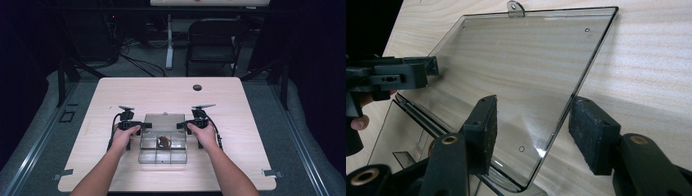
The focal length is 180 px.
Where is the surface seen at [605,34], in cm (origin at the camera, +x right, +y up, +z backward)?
(5.8, 4.3, -11.8)

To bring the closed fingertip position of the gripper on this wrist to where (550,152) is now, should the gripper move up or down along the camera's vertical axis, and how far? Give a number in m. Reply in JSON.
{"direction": "down", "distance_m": 0.031}

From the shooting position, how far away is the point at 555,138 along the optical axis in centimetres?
12.2

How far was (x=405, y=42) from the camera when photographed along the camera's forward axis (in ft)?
1.095

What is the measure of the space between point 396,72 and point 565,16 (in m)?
0.154

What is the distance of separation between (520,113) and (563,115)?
0.037 metres

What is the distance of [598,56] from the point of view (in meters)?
0.117

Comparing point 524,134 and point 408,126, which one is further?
point 408,126

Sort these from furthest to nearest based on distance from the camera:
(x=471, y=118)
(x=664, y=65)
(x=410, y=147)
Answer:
(x=410, y=147) → (x=664, y=65) → (x=471, y=118)

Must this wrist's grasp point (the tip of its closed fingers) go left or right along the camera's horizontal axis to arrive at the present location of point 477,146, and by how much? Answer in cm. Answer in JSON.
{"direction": "left", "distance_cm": 2.5}

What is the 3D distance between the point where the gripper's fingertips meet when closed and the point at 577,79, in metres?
0.038

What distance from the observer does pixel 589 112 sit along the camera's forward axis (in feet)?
0.250

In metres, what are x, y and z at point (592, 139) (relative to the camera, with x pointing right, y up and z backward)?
(0.030, -0.017, -0.072)

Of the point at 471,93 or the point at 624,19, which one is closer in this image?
the point at 624,19

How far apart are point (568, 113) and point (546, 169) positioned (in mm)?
42

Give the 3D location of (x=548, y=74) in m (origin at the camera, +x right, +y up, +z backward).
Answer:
(0.023, 0.018, -0.136)

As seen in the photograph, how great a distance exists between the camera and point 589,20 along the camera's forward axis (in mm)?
127

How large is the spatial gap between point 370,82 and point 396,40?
26.8cm

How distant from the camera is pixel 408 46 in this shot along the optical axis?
0.319 meters

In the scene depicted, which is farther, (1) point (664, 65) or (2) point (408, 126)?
(2) point (408, 126)

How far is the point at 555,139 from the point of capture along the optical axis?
0.121 m

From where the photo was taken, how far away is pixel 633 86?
10.2 centimetres

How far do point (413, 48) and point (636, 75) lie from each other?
1.083 ft

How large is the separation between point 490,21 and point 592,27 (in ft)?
0.377

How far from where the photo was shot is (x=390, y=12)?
1.444 ft

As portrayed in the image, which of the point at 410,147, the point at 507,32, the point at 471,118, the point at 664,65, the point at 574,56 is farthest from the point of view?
the point at 410,147

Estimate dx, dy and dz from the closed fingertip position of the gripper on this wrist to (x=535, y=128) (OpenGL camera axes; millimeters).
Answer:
(4, -16, -20)
